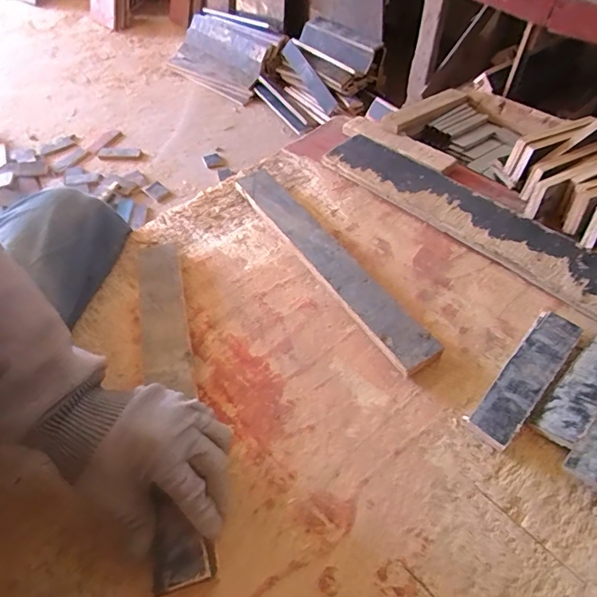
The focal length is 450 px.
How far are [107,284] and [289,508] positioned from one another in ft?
1.130

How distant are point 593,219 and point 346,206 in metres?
0.293

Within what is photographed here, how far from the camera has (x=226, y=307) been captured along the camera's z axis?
52.6 centimetres

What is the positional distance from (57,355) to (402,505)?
0.300 meters

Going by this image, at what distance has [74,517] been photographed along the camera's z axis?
15.45 inches

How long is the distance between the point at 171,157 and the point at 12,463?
1503 mm

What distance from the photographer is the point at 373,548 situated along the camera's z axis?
36.6 cm

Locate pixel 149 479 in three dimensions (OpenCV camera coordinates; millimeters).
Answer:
(-109, 132, 331)

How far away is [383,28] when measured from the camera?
1562 mm

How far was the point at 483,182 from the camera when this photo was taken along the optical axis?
25.08 inches

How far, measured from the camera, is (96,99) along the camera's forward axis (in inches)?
78.78

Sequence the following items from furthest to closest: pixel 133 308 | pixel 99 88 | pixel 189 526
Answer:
1. pixel 99 88
2. pixel 133 308
3. pixel 189 526

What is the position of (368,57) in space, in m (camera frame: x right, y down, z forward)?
(0.251, -0.859, 1.617)

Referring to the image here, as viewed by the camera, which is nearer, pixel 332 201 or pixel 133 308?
pixel 133 308

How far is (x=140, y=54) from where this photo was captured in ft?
7.191

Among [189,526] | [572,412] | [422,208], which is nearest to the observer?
[189,526]

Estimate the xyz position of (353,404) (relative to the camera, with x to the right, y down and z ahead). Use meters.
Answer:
(0.054, 0.103, 0.444)

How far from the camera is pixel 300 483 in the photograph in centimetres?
39.9

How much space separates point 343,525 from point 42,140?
1.989 meters

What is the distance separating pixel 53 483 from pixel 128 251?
0.948 feet

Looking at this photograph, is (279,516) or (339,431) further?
(339,431)

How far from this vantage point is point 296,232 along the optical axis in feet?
1.896
